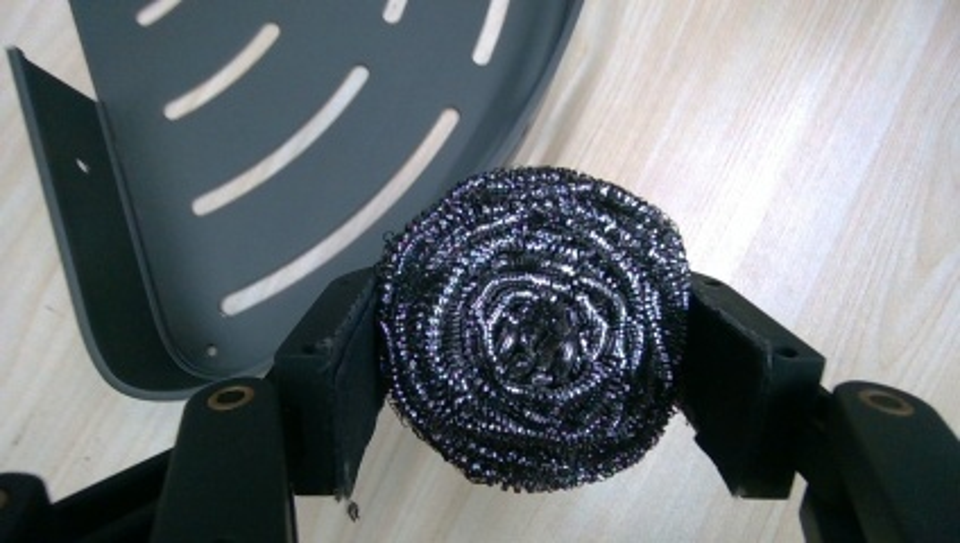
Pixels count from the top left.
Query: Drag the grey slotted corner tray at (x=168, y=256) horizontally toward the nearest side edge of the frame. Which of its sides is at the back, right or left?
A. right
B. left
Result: A
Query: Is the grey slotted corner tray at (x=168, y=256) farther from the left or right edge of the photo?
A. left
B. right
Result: B
